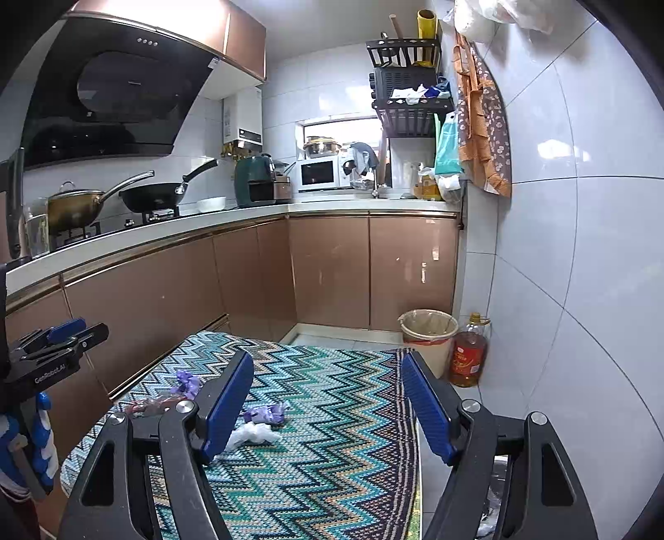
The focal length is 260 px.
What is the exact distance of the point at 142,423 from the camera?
64 millimetres

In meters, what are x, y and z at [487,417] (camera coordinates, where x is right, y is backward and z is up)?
(0.055, -0.067, -0.044)

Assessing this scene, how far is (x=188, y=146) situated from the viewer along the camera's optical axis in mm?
1227

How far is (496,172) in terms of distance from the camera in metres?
0.715

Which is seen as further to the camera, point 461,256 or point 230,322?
point 461,256

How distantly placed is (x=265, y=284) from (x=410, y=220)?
0.776 m

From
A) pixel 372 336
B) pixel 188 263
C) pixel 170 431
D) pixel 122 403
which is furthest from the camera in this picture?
pixel 372 336

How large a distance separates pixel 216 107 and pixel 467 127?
1616 millimetres

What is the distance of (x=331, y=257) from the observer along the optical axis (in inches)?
54.41

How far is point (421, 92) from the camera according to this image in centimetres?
91.3

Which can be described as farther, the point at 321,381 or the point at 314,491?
the point at 321,381

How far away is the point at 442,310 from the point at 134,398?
1.369m

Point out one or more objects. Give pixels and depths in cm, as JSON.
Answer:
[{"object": "purple scrap", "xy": [268, 413], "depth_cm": 37.1}, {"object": "oil bottle", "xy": [467, 353], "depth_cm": 97.6}]

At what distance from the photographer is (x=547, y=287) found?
19.19 inches

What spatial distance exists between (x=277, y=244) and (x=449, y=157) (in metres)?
0.926

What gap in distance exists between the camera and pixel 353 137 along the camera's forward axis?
1.714 metres

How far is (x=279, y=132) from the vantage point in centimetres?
177.1

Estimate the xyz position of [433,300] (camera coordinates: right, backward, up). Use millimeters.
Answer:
(562, -1278, -61)
